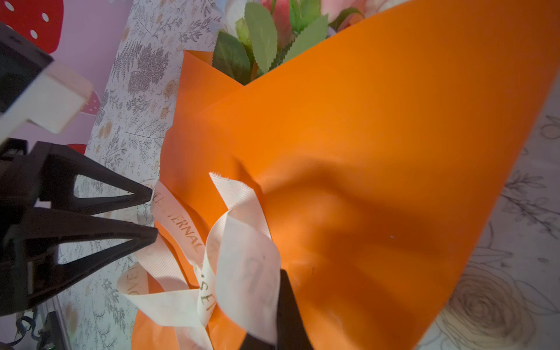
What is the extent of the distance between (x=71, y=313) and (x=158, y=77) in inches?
17.70

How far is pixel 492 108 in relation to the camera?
0.249 ft

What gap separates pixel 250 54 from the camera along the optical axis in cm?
18.9

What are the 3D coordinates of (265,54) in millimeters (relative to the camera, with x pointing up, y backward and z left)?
(78, -141, 8)

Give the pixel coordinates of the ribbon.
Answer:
(242, 230)

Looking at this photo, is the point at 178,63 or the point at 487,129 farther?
the point at 178,63

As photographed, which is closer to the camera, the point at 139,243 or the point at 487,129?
the point at 487,129

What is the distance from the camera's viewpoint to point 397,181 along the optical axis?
0.091 meters

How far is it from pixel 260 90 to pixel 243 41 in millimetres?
86

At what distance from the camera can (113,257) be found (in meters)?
0.156

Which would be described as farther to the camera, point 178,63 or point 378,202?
point 178,63

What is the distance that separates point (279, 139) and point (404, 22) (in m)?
0.078

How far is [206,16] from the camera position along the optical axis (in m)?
0.301

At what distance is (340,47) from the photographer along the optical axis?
0.096 m

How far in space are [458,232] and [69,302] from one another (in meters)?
0.616

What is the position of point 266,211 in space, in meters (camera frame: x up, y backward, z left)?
(-0.026, -0.129, 0.007)

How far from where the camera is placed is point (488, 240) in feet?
0.344

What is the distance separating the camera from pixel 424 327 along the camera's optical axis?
86 millimetres
